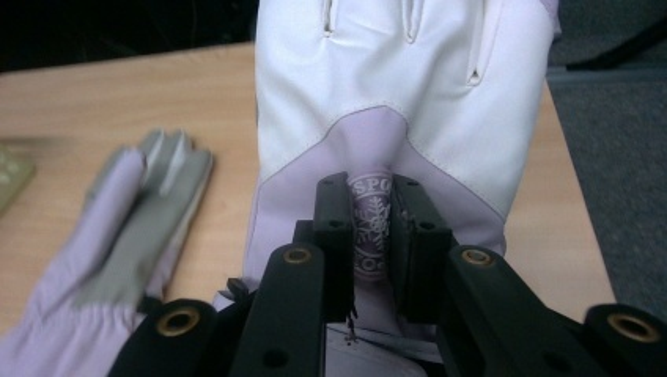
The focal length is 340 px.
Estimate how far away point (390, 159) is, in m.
0.099
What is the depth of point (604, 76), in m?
1.076
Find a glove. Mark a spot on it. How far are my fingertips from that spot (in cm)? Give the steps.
Where the fingertips would meet: at (360, 208), depth ≈ 11.2 cm
Glove: at (109, 270), depth ≈ 24.4 cm
Forward = object depth - fingertip depth = 24.4 - 11.2 = 13.2 cm
Right of the fingertips ≈ -17.0 cm
Down from the fingertips ≈ 5.3 cm
Distance = sqrt(forward^2 + right^2 + down^2) = sqrt(13.2^2 + (-17.0)^2 + 5.3^2) = 22.2 cm
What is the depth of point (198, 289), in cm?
25.9
